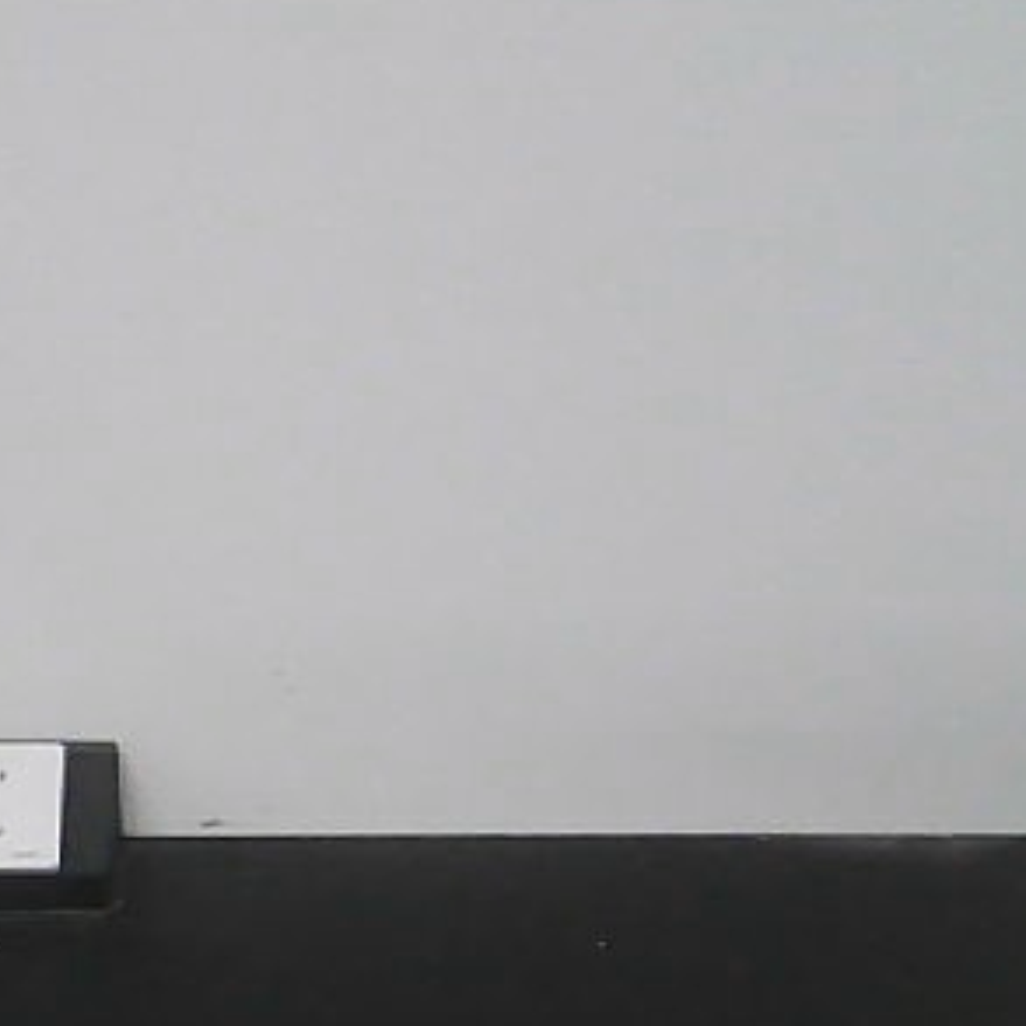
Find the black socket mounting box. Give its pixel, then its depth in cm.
(92, 877), 101.7 cm
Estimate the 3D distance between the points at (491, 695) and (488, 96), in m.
0.344
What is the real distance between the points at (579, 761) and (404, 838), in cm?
12.0
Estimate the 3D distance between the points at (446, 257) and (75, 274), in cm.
20.5
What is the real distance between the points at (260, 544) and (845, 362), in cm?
35.0
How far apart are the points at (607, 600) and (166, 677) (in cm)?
27.1
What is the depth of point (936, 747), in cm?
109.0
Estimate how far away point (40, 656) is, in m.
1.046
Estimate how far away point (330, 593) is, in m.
1.033
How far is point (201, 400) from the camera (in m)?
0.984
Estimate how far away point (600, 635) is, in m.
1.044
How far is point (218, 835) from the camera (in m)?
1.098
